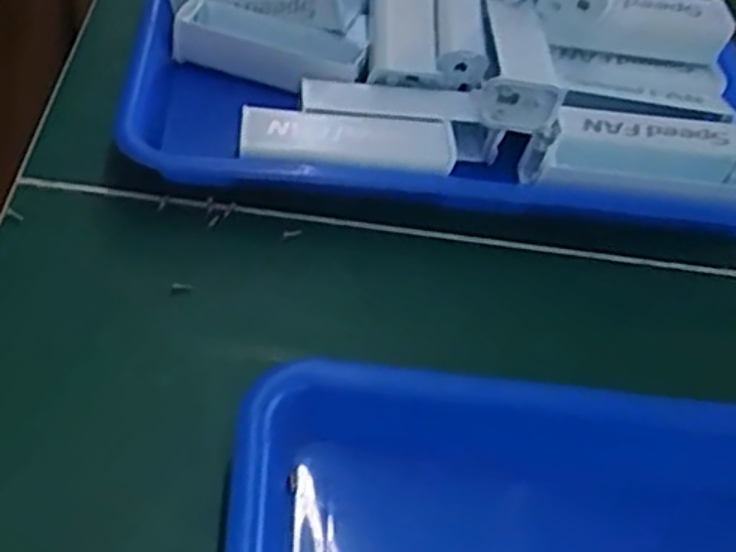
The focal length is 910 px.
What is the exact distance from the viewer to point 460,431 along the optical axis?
341 millimetres

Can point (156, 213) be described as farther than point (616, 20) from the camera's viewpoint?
No

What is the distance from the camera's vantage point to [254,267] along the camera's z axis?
401mm

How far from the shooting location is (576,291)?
0.433 meters

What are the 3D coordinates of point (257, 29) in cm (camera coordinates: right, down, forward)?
(-5.8, -13.0, 47.1)

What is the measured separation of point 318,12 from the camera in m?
0.463

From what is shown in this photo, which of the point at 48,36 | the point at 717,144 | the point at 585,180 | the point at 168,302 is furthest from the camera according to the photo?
the point at 48,36

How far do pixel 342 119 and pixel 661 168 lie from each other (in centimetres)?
15.0

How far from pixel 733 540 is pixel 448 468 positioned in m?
0.107

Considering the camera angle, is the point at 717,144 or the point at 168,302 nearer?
the point at 168,302

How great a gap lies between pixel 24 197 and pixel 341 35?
0.183 meters

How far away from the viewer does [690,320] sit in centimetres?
44.3

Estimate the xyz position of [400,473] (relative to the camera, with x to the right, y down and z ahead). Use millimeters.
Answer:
(11, 72, 341)

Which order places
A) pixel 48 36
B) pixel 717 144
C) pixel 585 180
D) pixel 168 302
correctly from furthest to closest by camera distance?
pixel 48 36, pixel 717 144, pixel 585 180, pixel 168 302

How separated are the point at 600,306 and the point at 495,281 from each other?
0.162 feet

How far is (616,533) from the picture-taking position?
1.139 ft

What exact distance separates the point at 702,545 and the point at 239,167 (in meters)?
0.238

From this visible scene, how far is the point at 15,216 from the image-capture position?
0.389 meters

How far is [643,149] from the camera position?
45.8cm

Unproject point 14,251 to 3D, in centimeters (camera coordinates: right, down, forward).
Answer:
(-15.6, -1.1, 38.4)

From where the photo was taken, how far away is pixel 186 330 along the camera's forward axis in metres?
0.375

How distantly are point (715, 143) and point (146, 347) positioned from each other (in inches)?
11.71

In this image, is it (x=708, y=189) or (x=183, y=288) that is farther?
(x=708, y=189)
